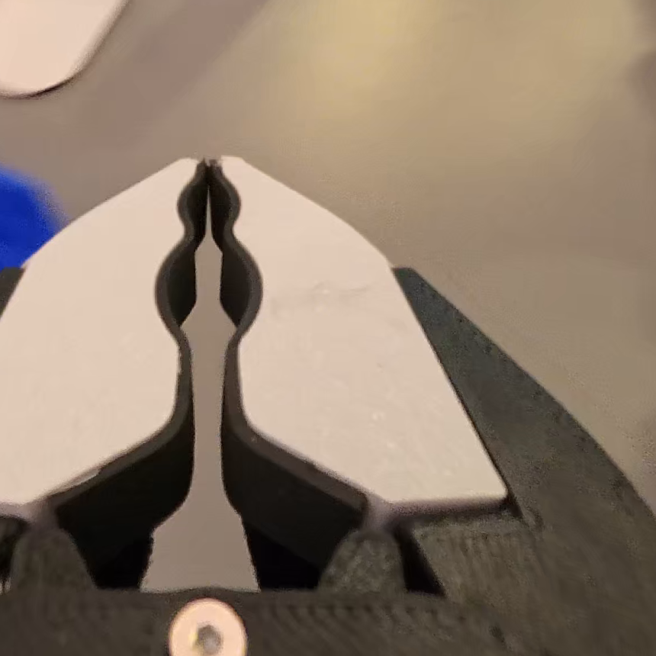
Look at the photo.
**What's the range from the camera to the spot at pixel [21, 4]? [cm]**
28.6

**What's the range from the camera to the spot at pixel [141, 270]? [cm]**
9.0

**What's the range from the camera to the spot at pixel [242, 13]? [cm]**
32.7

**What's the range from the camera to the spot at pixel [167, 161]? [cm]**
29.0

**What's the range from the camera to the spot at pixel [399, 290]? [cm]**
9.4

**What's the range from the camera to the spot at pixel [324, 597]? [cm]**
5.8

